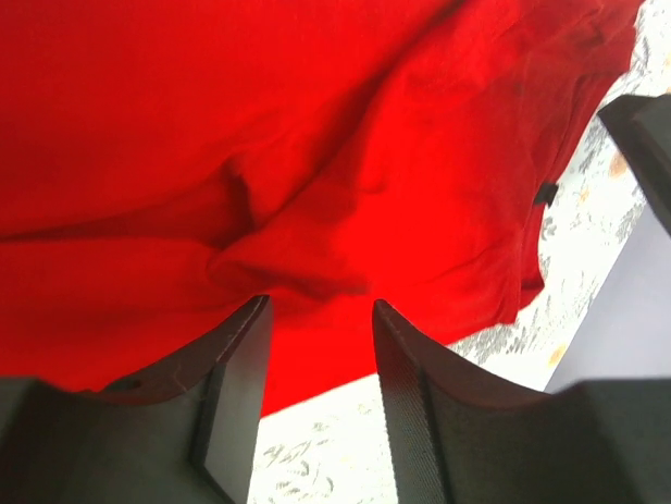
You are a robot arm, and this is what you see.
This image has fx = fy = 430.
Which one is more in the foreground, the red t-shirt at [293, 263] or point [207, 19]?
point [207, 19]

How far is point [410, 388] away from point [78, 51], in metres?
0.11

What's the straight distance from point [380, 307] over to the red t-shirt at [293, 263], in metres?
0.04

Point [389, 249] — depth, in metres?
0.19

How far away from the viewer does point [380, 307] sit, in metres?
0.13

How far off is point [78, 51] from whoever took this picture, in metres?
0.10

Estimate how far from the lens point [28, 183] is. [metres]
0.11

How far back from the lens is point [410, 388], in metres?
0.09

